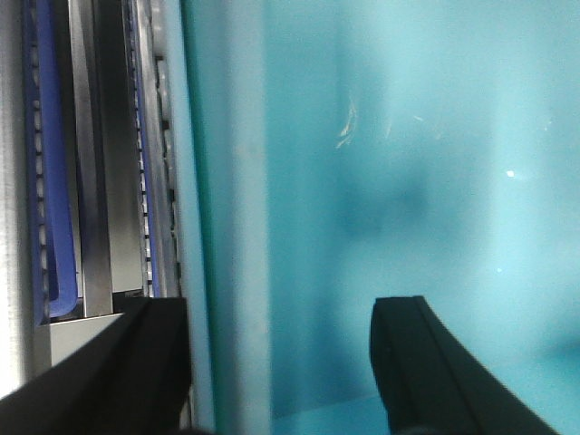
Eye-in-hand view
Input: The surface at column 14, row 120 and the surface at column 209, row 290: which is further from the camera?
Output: surface at column 14, row 120
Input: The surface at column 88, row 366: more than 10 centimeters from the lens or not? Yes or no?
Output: No.
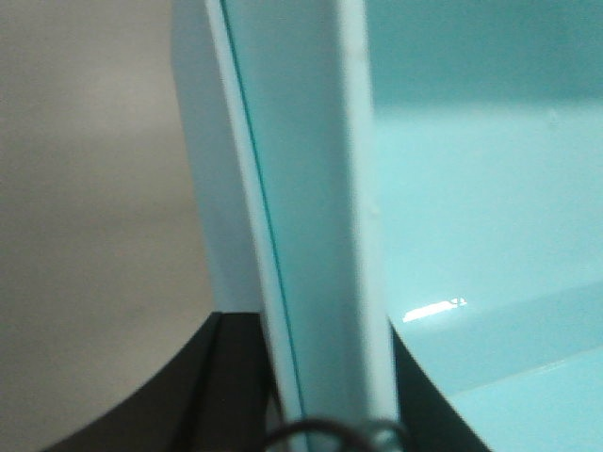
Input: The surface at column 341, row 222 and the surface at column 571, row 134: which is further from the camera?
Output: surface at column 571, row 134
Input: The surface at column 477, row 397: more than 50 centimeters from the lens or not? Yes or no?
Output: No.
